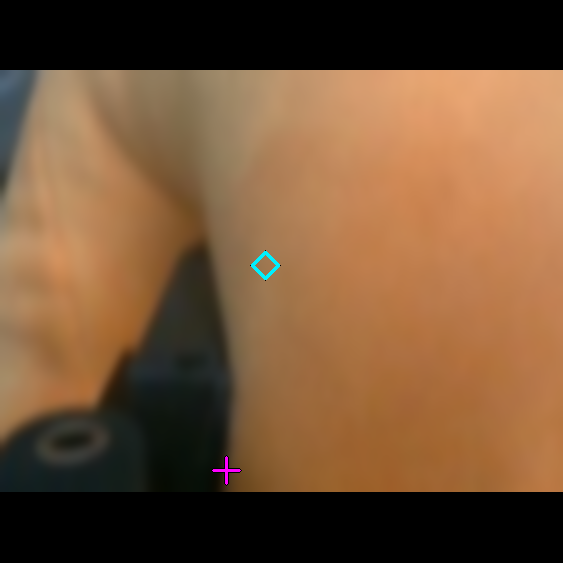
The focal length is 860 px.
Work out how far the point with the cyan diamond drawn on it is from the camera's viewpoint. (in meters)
Estimated at 0.080 m.

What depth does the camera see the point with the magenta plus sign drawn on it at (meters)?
Roughly 0.080 m from the viewpoint.

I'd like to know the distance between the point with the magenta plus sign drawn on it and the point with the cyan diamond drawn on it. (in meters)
I'd say 0.019 m.

